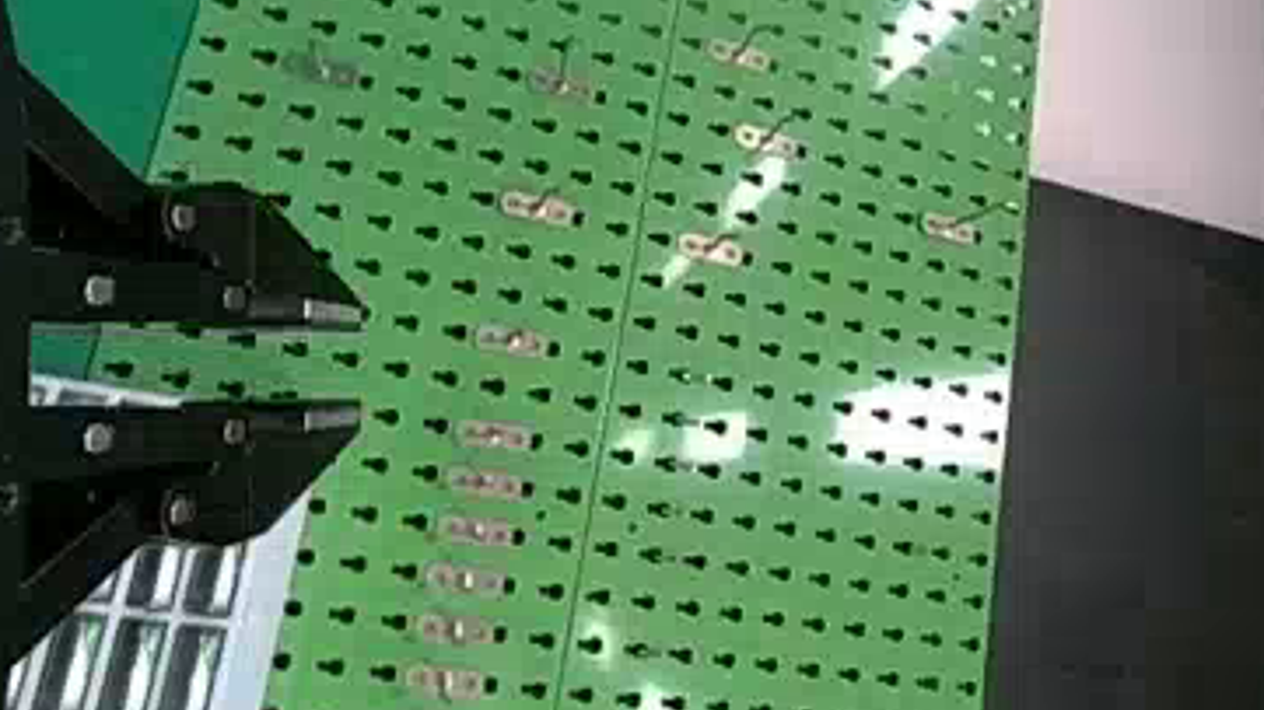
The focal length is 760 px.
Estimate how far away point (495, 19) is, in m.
0.850
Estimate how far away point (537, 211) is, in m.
0.830
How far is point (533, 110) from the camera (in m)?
0.846
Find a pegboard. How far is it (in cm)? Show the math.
Location: (642, 155)
Edges: (103, 356), (1010, 356)
Span in pixels = 1010 - 103 = 907 px
Physical span ≈ 100.0 cm
Distance from the camera = focal length · physical span / span in pixels = 760 · 100.0 / 907 = 83.8 cm
